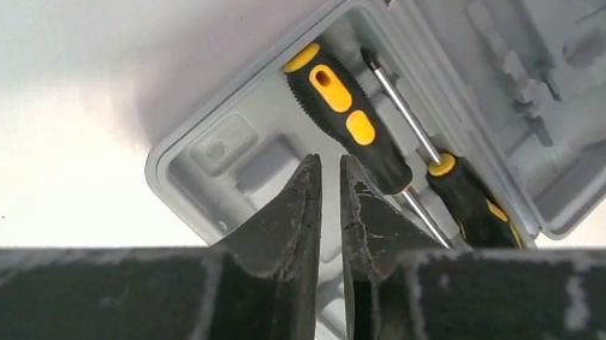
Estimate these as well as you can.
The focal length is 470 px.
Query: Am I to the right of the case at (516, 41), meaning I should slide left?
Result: no
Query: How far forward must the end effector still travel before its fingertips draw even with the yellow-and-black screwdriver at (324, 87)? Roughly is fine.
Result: About 5 cm along the axis.
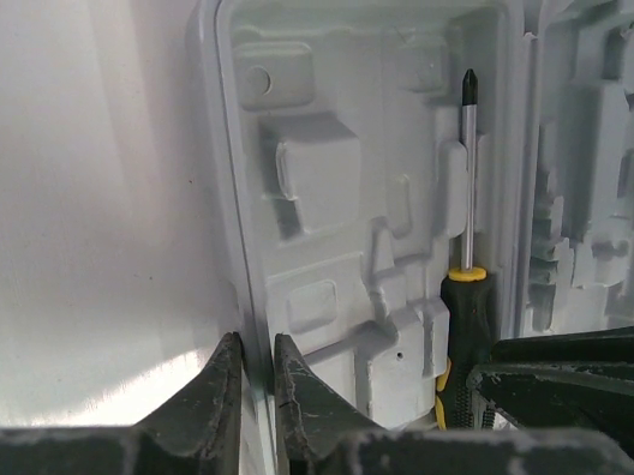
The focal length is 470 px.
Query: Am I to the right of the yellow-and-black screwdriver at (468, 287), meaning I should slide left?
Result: no
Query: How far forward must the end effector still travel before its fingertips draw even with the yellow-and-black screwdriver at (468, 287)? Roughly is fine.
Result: About 4 cm along the axis.
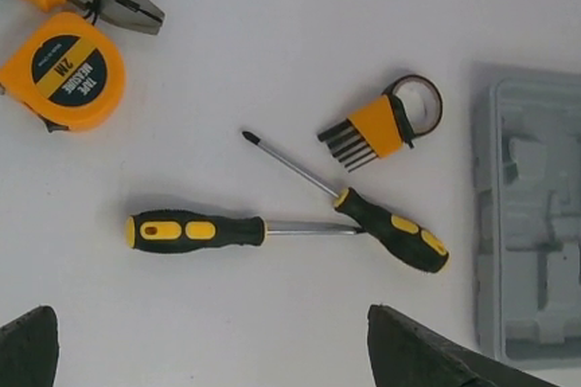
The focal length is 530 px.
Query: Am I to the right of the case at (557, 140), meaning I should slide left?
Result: no
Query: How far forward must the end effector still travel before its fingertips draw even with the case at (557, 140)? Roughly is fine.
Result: About 22 cm along the axis.
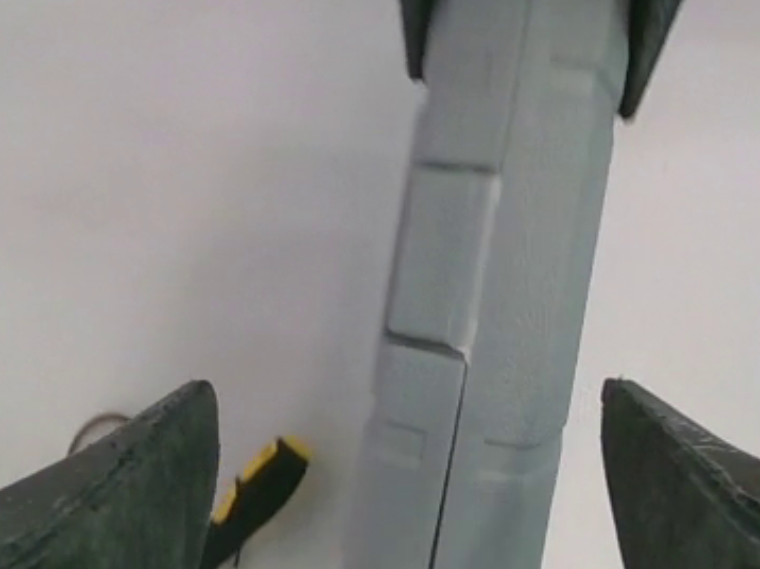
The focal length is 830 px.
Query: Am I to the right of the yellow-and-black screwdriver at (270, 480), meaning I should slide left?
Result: yes
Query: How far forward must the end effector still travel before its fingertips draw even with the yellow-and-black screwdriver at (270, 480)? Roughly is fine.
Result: About 9 cm along the axis.
